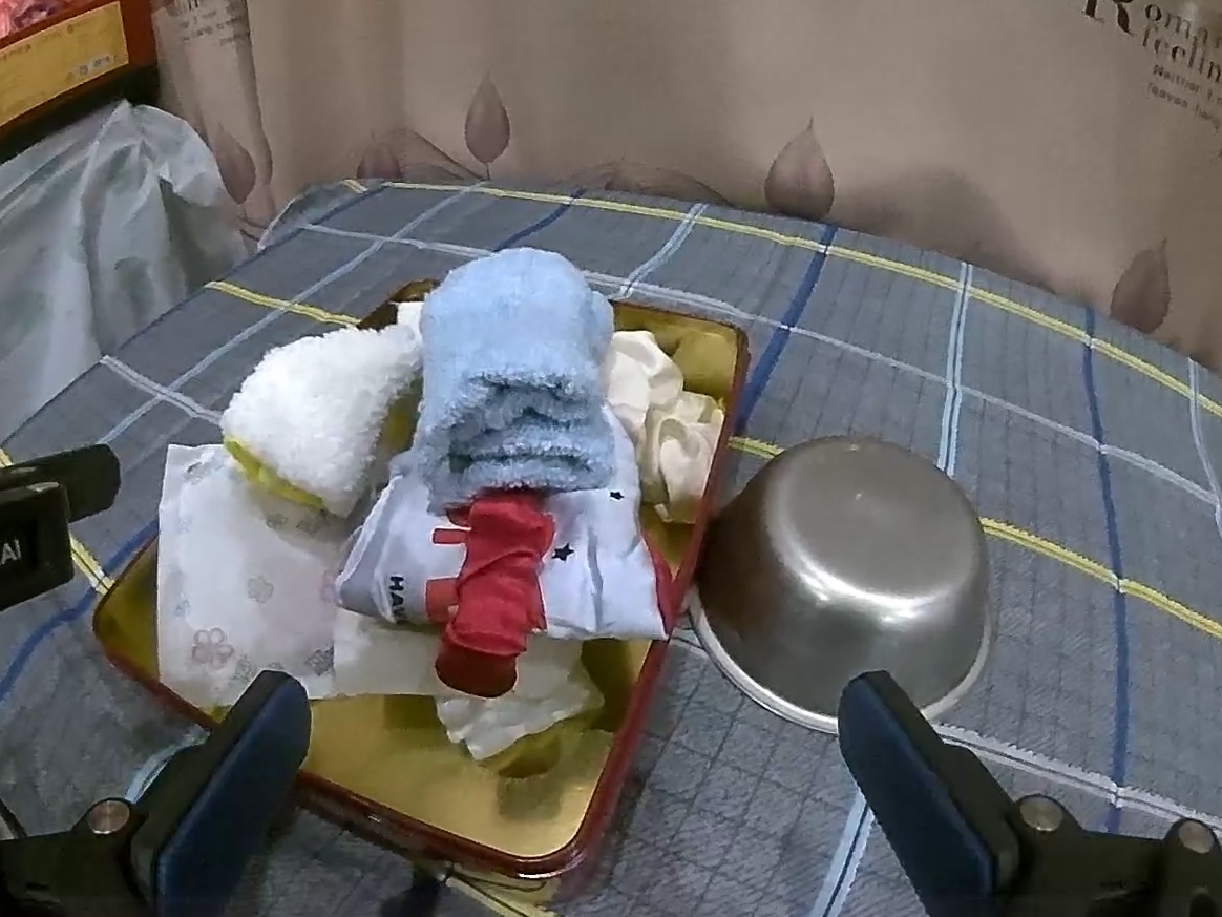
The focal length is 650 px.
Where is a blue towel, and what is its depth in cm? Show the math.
Location: (517, 335)
Edge pixels: (423, 378), (602, 378)
Size in the image = 602 - 423 = 179 px
True size ≈ 4.9 cm
Depth = focal length · true size / size in the image = 650 · 4.9 / 179 = 17.8 cm
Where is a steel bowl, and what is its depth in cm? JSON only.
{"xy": [843, 563], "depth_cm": 19.0}
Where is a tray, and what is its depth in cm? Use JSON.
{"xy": [523, 824], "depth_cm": 17.4}
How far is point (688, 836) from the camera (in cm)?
17.0
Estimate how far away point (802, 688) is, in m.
0.195
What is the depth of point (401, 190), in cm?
55.1
